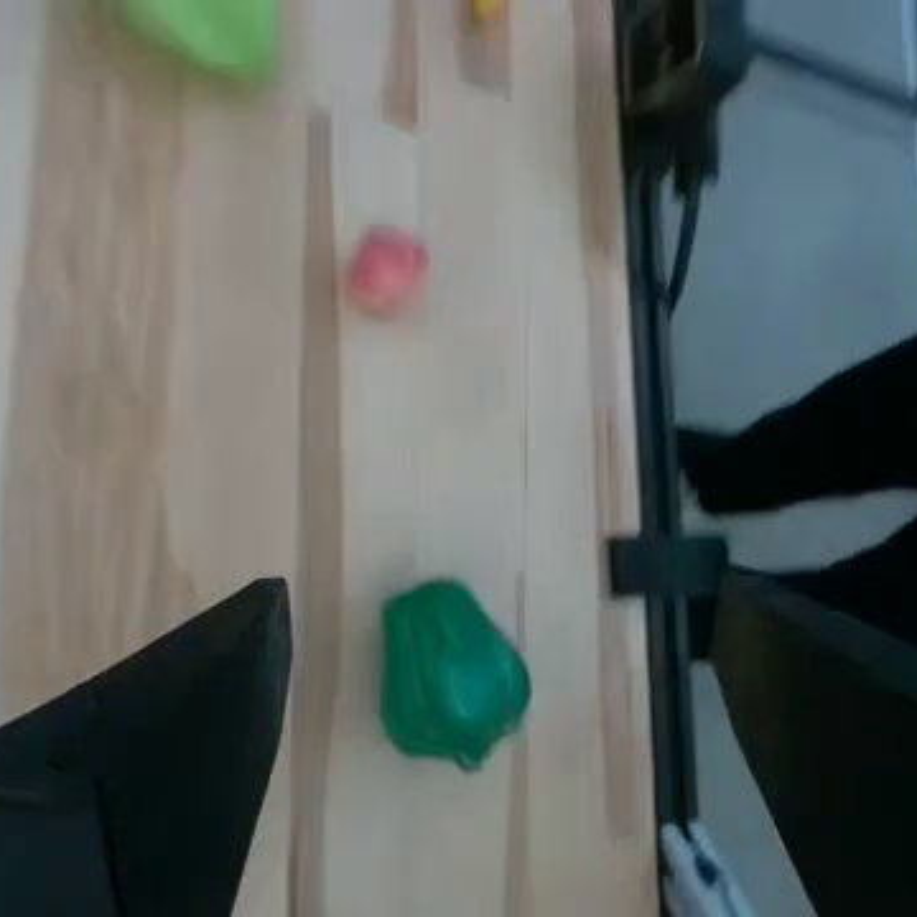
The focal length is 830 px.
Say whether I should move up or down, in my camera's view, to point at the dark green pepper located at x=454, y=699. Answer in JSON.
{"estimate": "down"}

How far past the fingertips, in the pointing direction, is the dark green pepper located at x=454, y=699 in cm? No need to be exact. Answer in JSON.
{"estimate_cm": 11}

